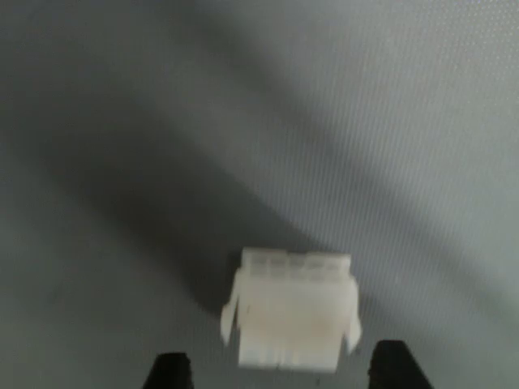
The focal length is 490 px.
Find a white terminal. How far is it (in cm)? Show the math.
Location: (291, 313)
Endpoints: (288, 369), (296, 253)
Apparent span = sqrt((296 - 288)^2 + (369 - 253)^2) = 116 px
Real span: about 2.7 cm
Depth = focal length * real span / apparent span = 490 * 2.7 / 116 = 11.4 cm
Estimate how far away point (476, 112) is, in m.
0.096
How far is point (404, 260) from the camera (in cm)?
11.3
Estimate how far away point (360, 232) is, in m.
0.109
